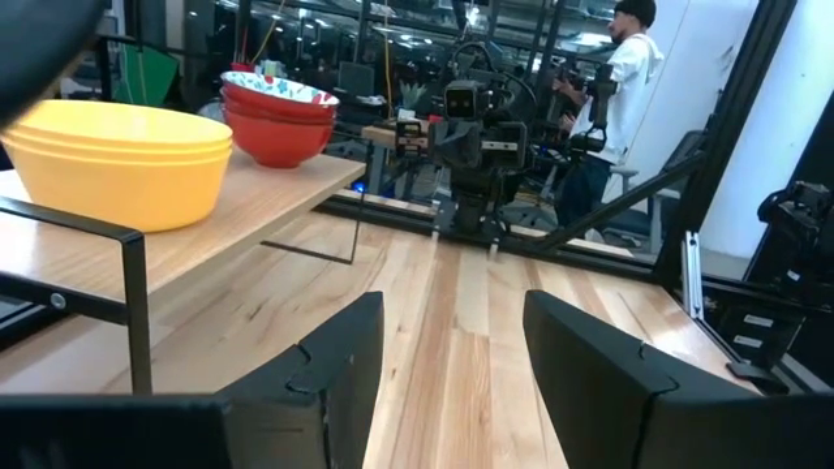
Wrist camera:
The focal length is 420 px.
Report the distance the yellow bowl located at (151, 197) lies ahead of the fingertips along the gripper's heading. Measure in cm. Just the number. 13.1
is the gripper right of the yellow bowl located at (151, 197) Yes
